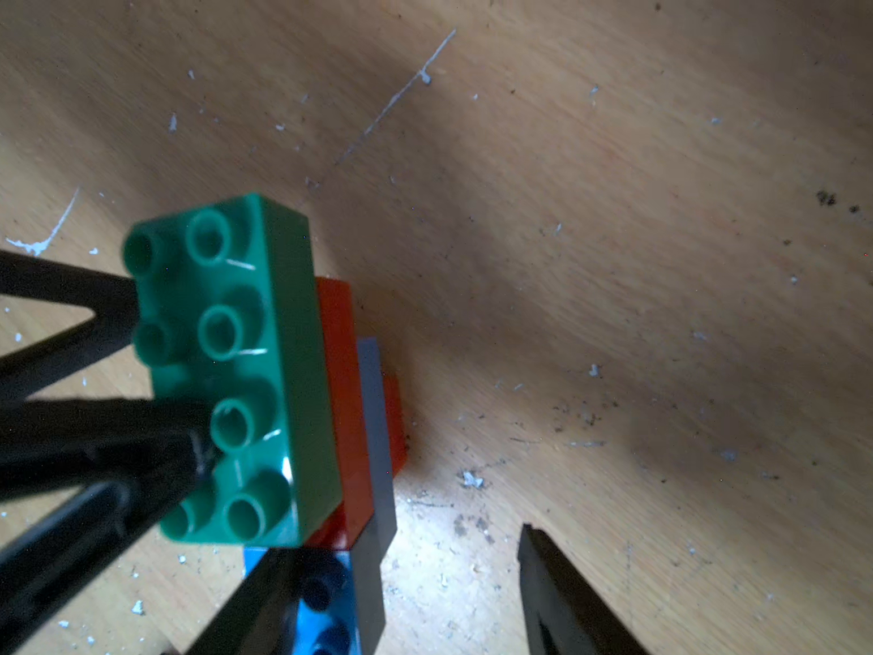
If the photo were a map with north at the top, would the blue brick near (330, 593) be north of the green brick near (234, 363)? no
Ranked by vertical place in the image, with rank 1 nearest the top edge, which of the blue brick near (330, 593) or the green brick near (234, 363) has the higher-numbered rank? the blue brick
